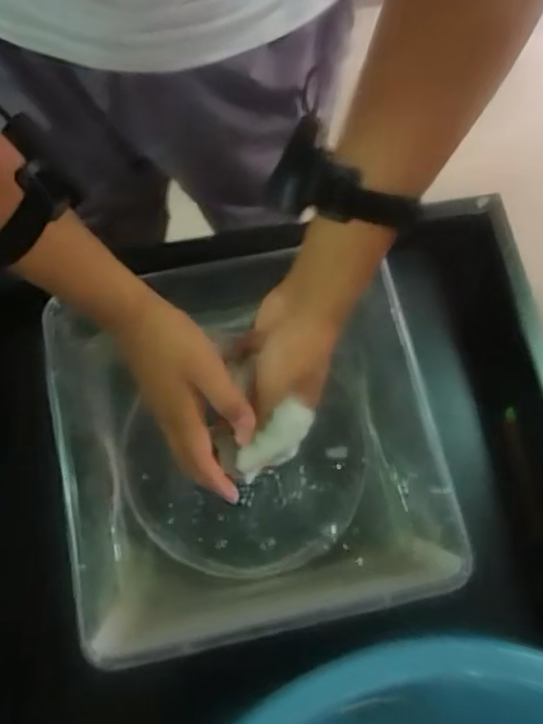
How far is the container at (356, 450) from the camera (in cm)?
53.0
